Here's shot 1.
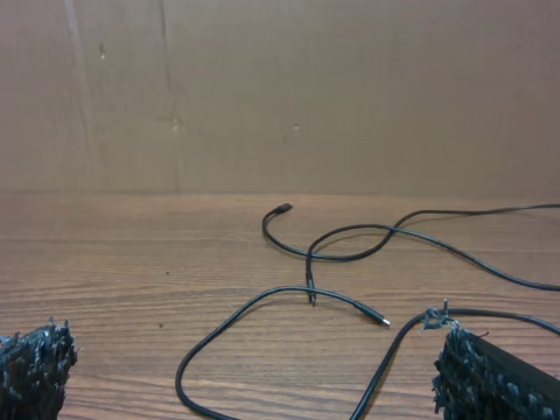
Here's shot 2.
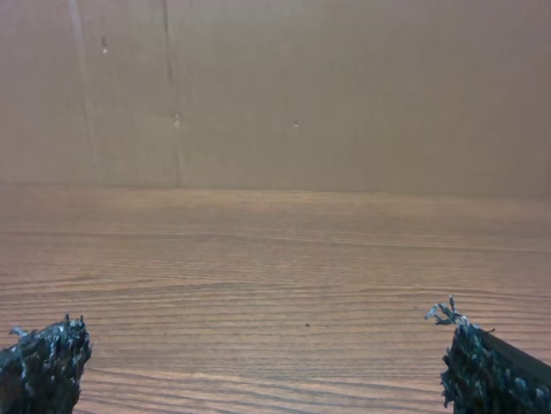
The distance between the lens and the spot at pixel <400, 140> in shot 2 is 0.60 meters.
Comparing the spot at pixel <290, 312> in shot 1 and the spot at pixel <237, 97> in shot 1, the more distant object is the spot at pixel <237, 97> in shot 1.
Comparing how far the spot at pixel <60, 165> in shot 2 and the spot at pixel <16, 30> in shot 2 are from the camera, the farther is the spot at pixel <60, 165> in shot 2.
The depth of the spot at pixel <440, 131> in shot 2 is 0.59 meters.
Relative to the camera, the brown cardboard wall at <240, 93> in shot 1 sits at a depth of 0.57 meters.
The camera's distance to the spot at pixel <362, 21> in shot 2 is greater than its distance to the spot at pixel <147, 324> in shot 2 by 0.18 meters.
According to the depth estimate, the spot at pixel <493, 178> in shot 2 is 0.62 meters from the camera.
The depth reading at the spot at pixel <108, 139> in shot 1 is 0.60 meters.
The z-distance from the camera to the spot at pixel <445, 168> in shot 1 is 0.62 meters.
